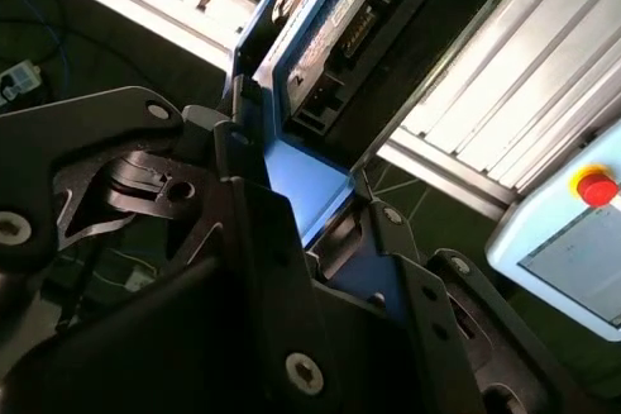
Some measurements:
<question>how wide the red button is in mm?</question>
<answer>about 30 mm</answer>
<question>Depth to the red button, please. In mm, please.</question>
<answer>about 434 mm</answer>
